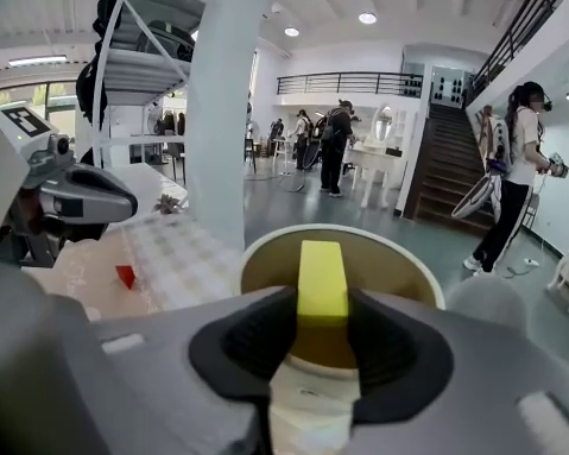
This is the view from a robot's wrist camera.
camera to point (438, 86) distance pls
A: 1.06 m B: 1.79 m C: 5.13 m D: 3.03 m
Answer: D
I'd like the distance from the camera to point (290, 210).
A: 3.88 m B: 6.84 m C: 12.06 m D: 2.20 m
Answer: D
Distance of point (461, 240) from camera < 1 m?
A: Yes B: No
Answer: B
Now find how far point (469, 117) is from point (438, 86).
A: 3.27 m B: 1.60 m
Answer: B
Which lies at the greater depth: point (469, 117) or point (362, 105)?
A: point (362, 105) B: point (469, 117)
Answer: A
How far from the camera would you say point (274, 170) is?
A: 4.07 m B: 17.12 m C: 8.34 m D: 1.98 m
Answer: A
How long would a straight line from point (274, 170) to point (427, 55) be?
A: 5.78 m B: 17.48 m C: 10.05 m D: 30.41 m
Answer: A
